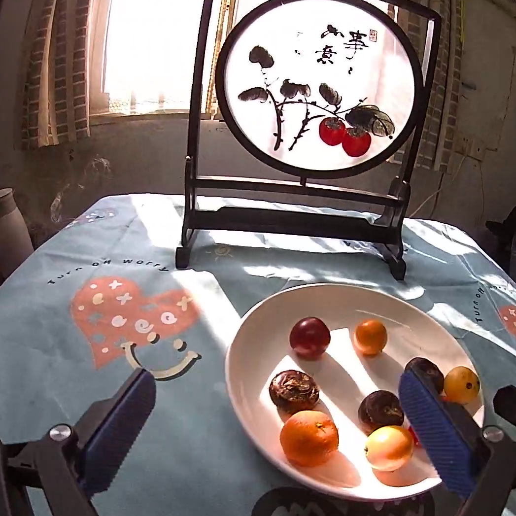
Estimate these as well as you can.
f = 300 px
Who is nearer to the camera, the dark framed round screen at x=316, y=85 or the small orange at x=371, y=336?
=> the small orange
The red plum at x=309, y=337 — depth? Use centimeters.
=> about 28.6 centimeters
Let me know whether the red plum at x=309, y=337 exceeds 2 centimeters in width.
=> yes
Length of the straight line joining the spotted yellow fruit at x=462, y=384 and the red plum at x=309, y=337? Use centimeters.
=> about 15.9 centimeters
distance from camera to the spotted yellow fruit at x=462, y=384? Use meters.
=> about 0.236 meters
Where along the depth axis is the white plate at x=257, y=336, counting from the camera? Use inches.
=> about 11.7 inches
